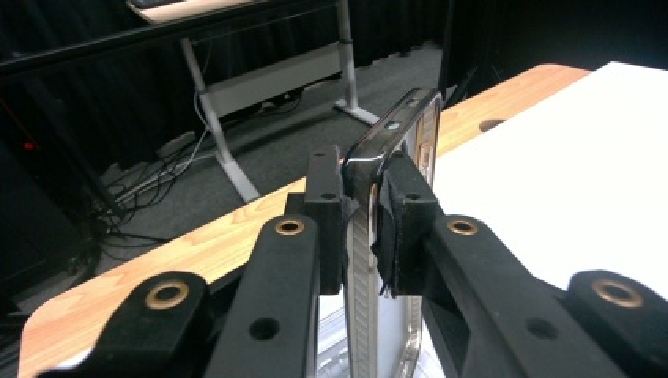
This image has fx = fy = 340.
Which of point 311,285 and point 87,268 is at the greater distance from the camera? Looks like point 87,268.
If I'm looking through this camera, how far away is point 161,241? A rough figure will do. About 1313 mm.
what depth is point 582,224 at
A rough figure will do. 285 mm from the camera.
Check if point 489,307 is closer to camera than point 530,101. yes
